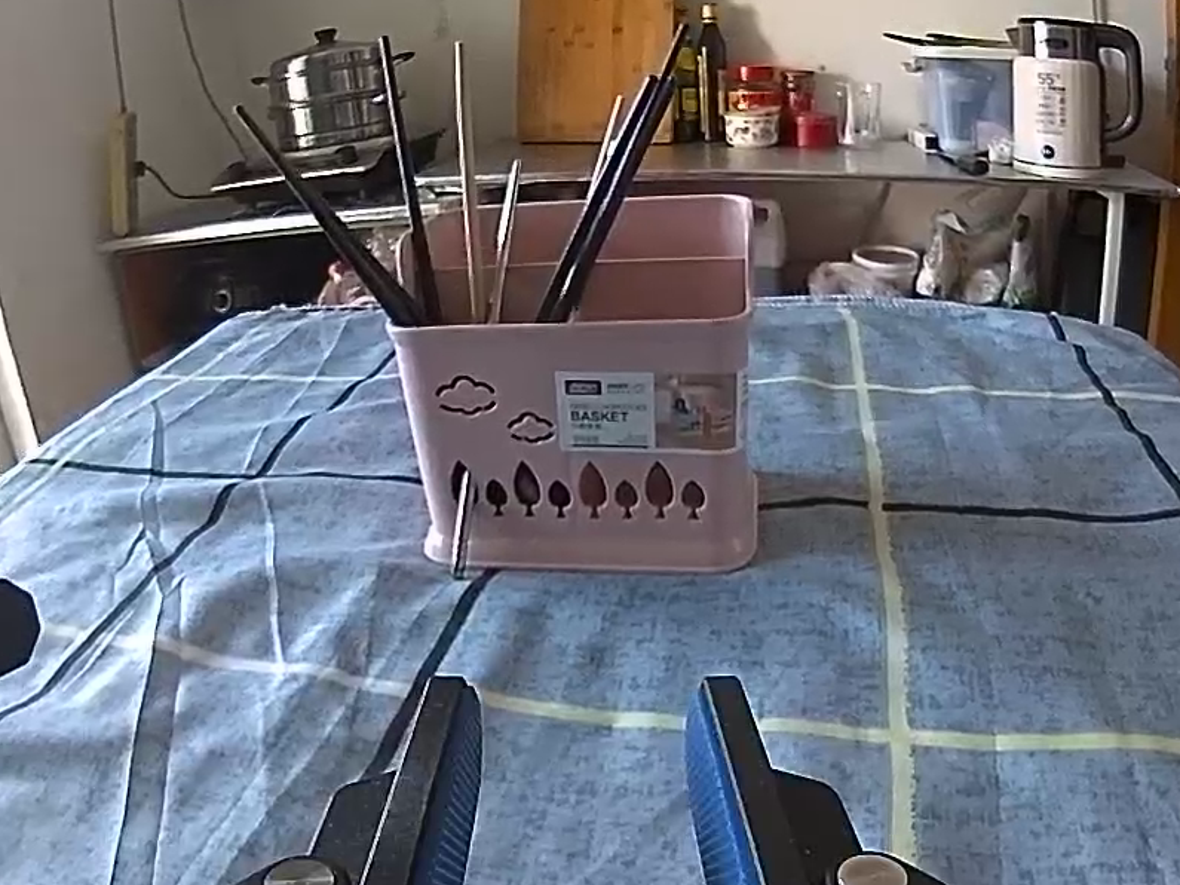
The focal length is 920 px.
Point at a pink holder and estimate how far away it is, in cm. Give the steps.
Pixel: (601, 435)
Edges: (403, 389), (745, 382)
Span in pixels = √((745 − 403)² + (389 − 382)²) = 342 px
True span ≈ 13.9 cm
Depth = focal length × true span ÷ span in pixels = 920 × 13.9 ÷ 342 = 37.4 cm
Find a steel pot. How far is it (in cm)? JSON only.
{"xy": [330, 86], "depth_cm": 147.7}
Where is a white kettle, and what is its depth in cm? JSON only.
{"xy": [1056, 79], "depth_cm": 108.8}
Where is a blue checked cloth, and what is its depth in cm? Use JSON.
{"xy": [1023, 609], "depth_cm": 32.3}
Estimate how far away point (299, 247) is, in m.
1.61
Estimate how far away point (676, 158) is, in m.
1.45
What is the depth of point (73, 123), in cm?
140.2
